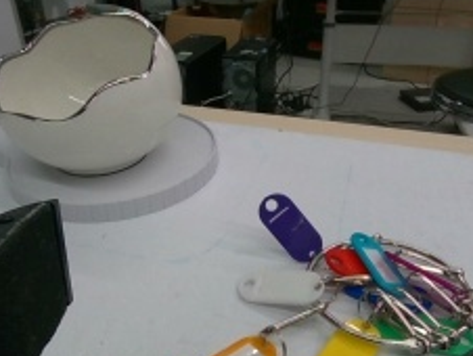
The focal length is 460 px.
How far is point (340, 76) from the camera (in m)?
2.434
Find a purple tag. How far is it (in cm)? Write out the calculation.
Position in the image: (281, 216)
Endpoints: (276, 238), (303, 215)
Size in the image = √((303 − 276)² + (238 − 215)²) = 35 px
Physical size ≈ 2.1 cm
Depth = focal length × physical size ÷ size in the image = 460 × 2.1 ÷ 35 = 27.6 cm
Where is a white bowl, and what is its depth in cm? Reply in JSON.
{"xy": [97, 47], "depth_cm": 36.2}
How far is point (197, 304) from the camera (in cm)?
24.7
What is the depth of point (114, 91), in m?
0.283
